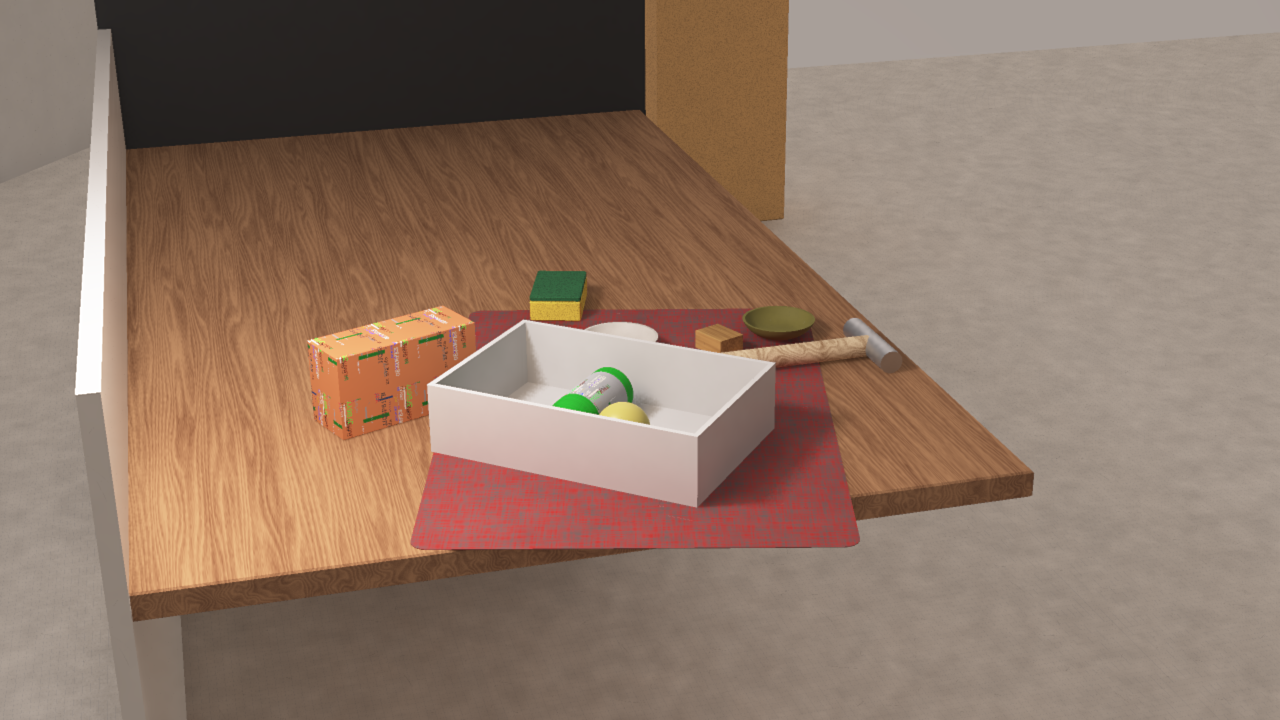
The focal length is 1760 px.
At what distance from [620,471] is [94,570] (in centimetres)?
174.9

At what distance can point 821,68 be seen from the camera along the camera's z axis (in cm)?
669.4

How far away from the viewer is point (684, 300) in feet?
7.274

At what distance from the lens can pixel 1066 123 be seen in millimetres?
5922

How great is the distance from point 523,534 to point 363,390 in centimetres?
29.3

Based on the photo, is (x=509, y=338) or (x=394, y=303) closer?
(x=509, y=338)

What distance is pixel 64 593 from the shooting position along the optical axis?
10.105 ft

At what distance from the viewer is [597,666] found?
2847 millimetres

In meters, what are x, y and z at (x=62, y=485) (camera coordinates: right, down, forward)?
(-1.139, 0.248, 3.471)

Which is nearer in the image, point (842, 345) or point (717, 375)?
point (717, 375)

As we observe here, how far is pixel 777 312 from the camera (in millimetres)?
2134

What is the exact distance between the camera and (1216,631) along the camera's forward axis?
9.609ft

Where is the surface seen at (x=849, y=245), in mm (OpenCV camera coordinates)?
(569, -311, 4774)

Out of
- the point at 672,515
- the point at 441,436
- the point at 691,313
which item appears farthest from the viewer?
the point at 691,313

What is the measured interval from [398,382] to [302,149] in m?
1.125

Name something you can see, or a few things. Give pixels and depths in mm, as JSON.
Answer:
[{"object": "sponge", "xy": [558, 296], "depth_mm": 2141}, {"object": "bowl", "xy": [778, 322], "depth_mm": 2128}]

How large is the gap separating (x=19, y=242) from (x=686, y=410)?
11.407 ft

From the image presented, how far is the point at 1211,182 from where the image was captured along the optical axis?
17.328 feet
